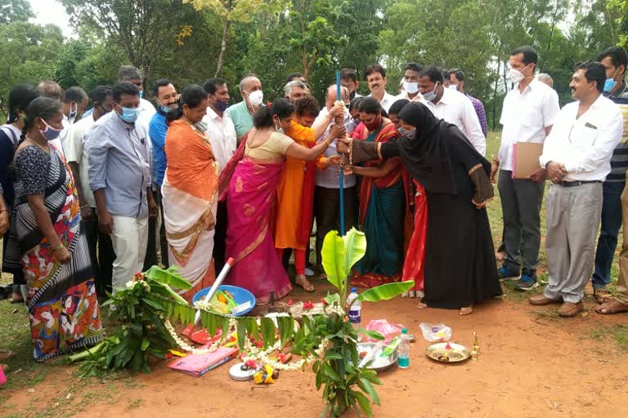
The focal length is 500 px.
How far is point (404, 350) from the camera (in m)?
3.83
